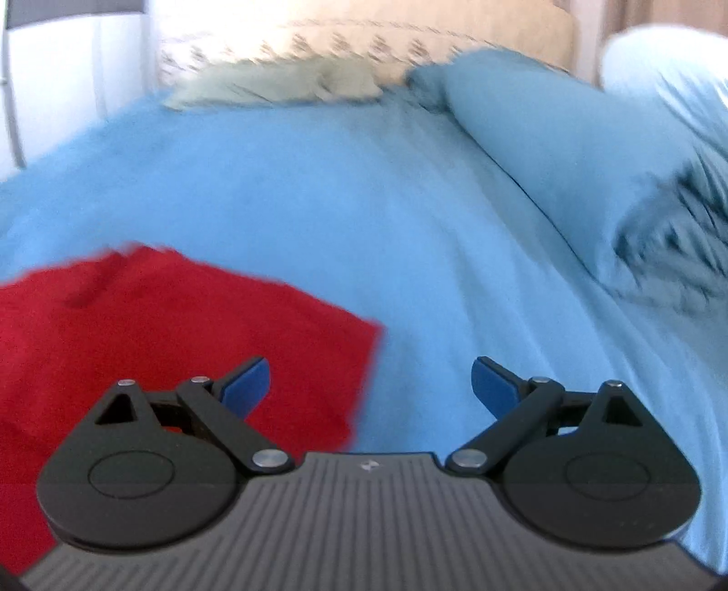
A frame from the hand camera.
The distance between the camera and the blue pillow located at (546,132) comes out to 36 cm.
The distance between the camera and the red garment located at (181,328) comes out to 21 cm.
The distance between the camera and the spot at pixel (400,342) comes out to 22 cm.
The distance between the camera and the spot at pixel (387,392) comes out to 19 cm.
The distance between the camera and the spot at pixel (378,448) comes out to 16 cm.
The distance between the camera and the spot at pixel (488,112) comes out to 52 cm.
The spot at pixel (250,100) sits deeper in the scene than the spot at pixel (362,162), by 32 cm.
